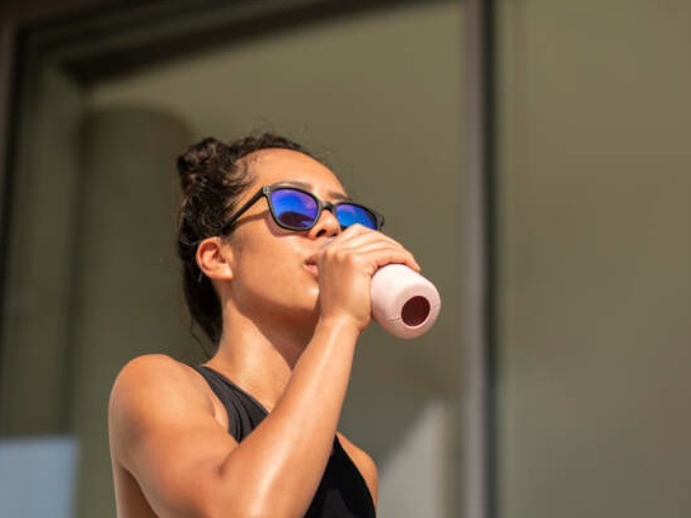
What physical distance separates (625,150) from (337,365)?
10.2 ft

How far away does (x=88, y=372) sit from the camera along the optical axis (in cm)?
633

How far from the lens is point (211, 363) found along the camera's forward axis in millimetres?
2915

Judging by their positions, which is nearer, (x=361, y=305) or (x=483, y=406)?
(x=361, y=305)

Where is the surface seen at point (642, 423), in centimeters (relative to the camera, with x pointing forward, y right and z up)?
(491, 61, -34)

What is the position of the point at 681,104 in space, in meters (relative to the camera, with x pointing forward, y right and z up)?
(5.29, 0.75, 0.34)

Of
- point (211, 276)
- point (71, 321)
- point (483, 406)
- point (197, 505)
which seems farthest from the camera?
point (71, 321)

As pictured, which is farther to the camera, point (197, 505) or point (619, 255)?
point (619, 255)

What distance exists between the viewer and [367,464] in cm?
327

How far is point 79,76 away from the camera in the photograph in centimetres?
693

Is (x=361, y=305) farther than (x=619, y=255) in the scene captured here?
No

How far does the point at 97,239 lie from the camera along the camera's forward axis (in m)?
6.54

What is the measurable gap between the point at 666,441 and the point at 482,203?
0.84 metres

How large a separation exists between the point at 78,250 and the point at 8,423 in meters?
0.52

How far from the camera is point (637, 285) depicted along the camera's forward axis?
513 cm

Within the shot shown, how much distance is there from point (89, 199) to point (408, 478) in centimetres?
182

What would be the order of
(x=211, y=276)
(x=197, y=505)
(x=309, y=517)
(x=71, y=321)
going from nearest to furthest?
1. (x=197, y=505)
2. (x=309, y=517)
3. (x=211, y=276)
4. (x=71, y=321)

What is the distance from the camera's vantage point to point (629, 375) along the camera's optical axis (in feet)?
16.4

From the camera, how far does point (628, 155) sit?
5.31 metres

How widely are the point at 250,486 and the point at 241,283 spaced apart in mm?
846

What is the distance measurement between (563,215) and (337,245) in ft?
9.43

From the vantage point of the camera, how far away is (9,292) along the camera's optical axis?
21.9 ft

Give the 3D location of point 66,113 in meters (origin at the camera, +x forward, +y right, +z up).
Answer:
(6.90, -0.81, 0.42)
